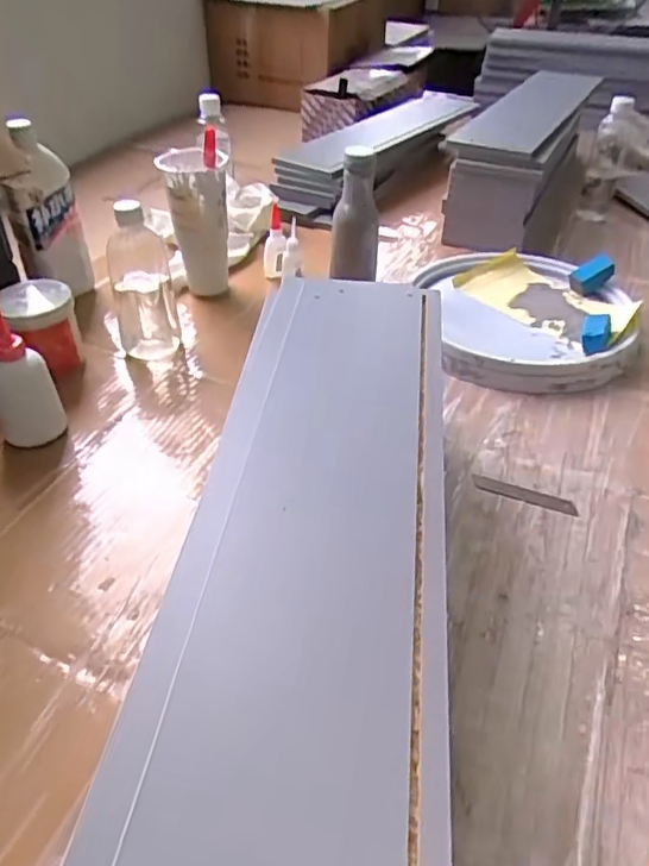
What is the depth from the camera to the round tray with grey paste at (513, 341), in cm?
85.7
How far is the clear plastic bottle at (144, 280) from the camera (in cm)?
78.5
